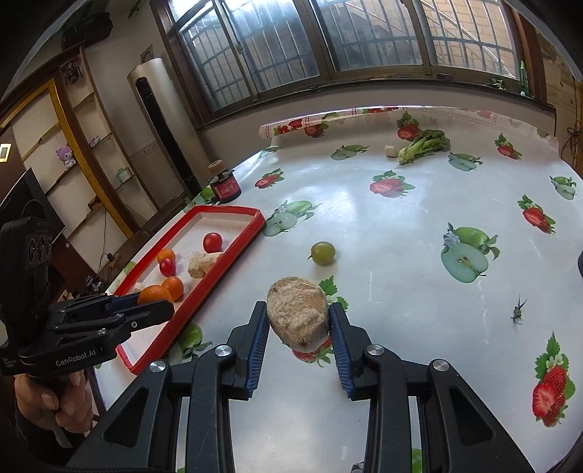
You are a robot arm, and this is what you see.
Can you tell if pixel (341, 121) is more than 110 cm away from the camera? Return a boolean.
false

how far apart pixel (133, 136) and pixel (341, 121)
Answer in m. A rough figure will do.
2.12 m

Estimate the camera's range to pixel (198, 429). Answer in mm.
40 mm

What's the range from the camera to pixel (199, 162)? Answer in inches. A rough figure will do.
72 in

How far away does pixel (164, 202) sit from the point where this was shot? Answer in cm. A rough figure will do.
196 cm

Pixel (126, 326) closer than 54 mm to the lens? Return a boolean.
false

